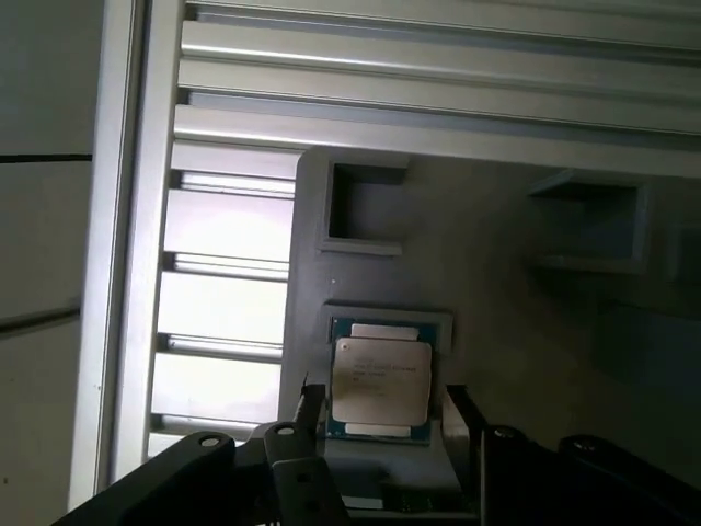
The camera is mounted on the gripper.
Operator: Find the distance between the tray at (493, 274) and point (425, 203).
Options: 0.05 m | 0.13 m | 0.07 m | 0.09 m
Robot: 0.05 m
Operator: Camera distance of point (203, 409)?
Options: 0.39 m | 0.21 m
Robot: 0.21 m
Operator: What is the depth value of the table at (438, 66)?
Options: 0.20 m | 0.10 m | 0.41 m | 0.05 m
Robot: 0.20 m
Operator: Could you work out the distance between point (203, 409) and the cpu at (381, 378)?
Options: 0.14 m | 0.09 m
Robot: 0.09 m
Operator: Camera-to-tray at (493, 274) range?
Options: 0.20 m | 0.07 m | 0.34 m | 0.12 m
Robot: 0.20 m
